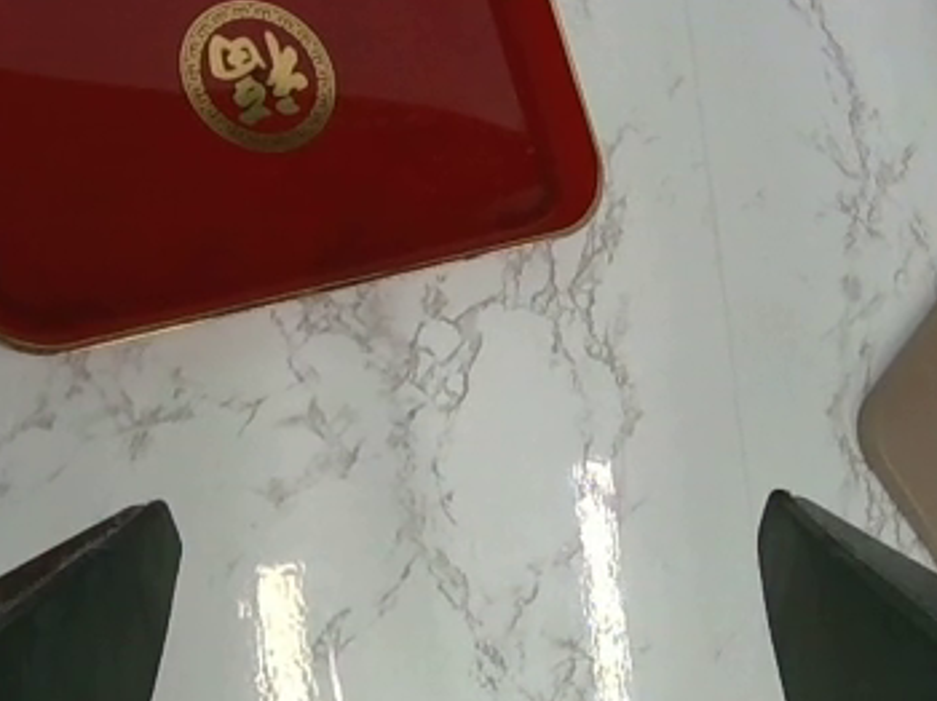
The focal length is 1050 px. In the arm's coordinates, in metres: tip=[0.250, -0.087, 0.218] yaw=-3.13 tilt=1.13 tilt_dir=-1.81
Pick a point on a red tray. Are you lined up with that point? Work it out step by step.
Red tray: at (218, 65)
Where the gripper would land if lowered straight down: (168, 563)
Gap right in the picture: about 0.007 m
Gap up in the picture: about 0.170 m
Picture right, in the arm's axes = (cos(yaw), sin(yaw)) = (cos(-3.13), sin(-3.13)) = (-1.000, -0.012)
Picture up, in the arm's axes = (-sin(yaw), cos(yaw)) = (0.012, -1.000)
Move = gap right * picture right + gap up * picture up = 0.007 * (-1.000, -0.012) + 0.170 * (0.012, -1.000) = (-0.005, -0.170) m
Goal = tip + move = (0.250, -0.087) + (-0.005, -0.170) = (0.245, -0.257) m
Length of the move = sqrt((-0.005)^2 + (-0.170)^2) = 0.170 m
Lined up (within 0.02 m)? 0.170 >= 0.02, so no
